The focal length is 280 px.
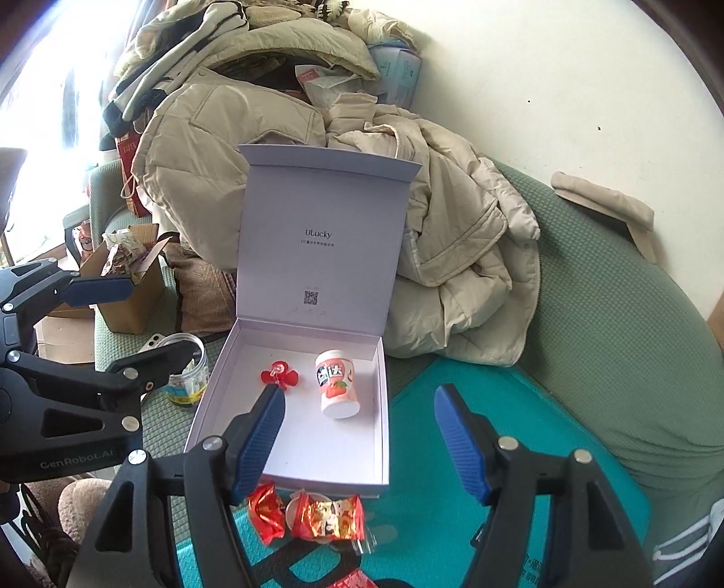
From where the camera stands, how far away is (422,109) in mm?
627

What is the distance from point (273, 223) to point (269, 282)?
0.083 meters

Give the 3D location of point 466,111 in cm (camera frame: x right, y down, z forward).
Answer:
(27.5, -51.6, 54.0)

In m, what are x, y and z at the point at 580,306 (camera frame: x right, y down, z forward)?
(0.395, -0.010, 0.381)

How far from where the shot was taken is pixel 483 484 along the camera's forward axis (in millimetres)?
63

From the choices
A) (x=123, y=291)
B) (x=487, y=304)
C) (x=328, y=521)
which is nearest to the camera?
(x=123, y=291)

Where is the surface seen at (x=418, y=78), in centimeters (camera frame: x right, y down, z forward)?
(17.3, -68.5, 58.3)

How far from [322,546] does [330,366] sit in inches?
9.01

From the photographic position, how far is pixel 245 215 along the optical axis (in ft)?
1.125

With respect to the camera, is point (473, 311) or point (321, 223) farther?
point (473, 311)

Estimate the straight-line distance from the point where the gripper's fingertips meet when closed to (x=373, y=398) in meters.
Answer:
0.271

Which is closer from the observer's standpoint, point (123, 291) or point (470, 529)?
point (123, 291)

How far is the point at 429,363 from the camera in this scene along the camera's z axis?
1.498 feet

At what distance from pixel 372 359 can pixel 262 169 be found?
32.9cm

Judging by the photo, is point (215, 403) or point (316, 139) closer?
point (215, 403)

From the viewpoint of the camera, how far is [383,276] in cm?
37.9

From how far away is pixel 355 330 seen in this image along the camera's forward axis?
0.405m

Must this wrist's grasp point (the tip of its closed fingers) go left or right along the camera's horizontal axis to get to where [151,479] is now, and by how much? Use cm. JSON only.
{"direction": "left", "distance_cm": 6.2}

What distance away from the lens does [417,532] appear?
248mm

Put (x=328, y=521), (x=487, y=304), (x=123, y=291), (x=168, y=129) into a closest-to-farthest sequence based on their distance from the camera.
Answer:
(x=123, y=291)
(x=328, y=521)
(x=168, y=129)
(x=487, y=304)

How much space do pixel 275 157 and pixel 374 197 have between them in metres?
0.141

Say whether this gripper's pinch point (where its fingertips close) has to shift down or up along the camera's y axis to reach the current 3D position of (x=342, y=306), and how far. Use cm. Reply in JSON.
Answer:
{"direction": "up", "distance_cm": 4.4}

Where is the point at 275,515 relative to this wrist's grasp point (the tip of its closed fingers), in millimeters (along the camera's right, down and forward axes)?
(-86, 171, 88)

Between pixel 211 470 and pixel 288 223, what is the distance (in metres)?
0.337

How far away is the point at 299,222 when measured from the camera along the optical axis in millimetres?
351

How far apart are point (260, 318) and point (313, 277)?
10.2cm

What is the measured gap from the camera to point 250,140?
348mm
